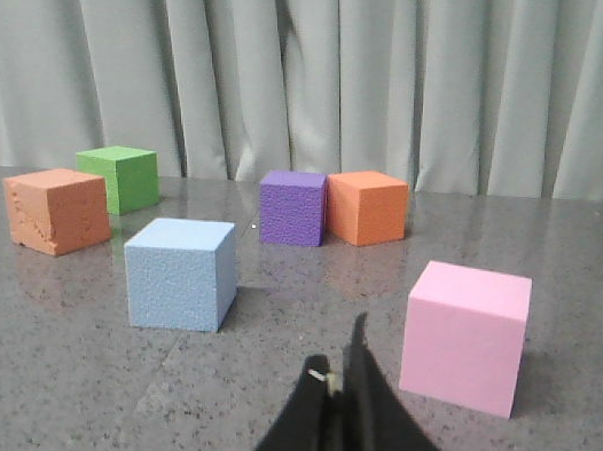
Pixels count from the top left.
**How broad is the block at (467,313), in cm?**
6.1

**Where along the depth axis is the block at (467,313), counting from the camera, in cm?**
29.9

